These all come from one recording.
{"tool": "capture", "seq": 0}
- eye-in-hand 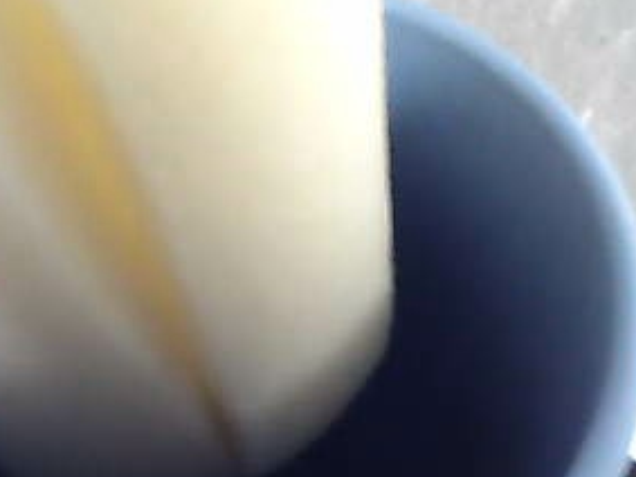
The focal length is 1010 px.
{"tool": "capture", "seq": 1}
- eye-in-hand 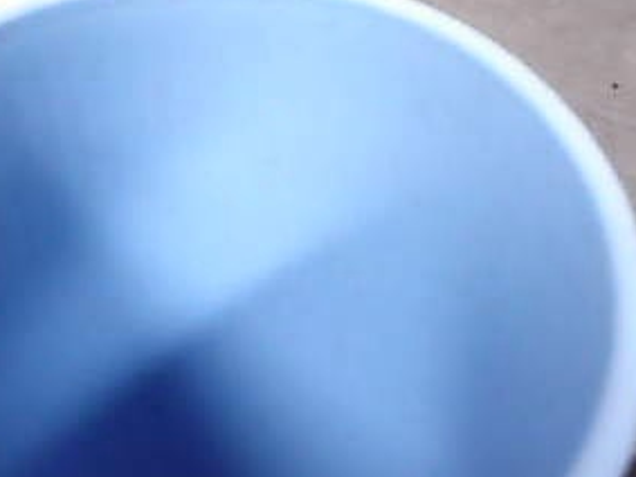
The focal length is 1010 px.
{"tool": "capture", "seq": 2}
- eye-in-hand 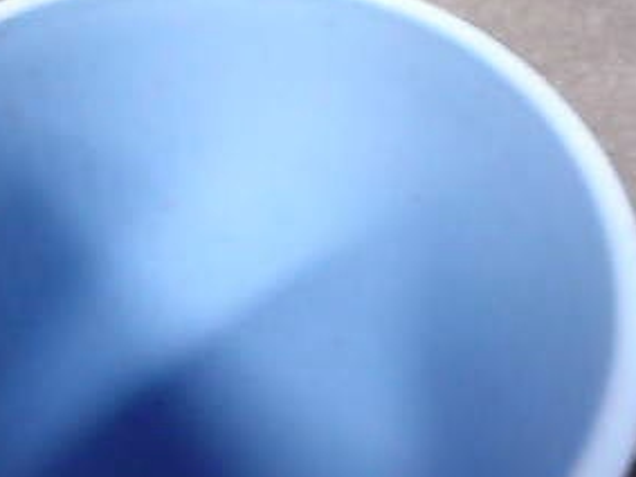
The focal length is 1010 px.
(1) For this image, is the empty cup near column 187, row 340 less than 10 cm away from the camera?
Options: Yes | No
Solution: No
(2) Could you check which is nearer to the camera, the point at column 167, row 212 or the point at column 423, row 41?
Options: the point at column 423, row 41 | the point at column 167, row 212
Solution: the point at column 423, row 41
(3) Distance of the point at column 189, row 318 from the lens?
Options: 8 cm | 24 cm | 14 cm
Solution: 14 cm
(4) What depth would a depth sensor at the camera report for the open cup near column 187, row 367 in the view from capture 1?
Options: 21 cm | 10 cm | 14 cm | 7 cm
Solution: 14 cm
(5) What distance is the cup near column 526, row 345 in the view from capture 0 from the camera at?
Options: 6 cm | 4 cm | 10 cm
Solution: 10 cm
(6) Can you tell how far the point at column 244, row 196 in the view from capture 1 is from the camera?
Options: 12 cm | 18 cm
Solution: 12 cm
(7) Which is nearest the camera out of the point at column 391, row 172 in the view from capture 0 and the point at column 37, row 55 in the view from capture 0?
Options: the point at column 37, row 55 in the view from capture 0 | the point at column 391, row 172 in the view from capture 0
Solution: the point at column 37, row 55 in the view from capture 0
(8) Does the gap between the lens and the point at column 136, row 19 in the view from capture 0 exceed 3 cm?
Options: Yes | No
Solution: Yes
